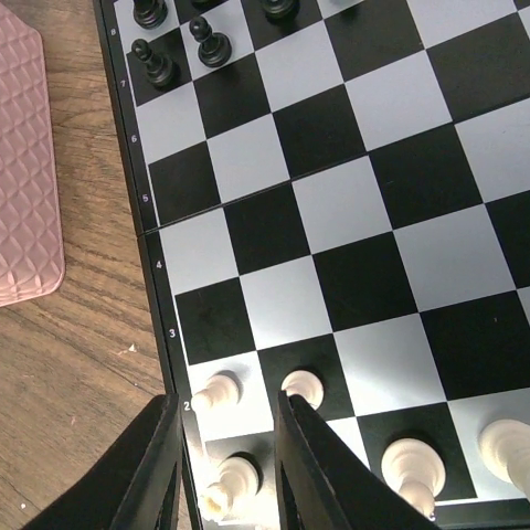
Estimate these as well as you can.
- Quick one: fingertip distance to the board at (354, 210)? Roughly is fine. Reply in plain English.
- About 10 centimeters straight-line.
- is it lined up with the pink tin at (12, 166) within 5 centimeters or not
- nope
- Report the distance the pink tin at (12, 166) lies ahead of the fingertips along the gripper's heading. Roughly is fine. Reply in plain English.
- Roughly 15 centimeters.
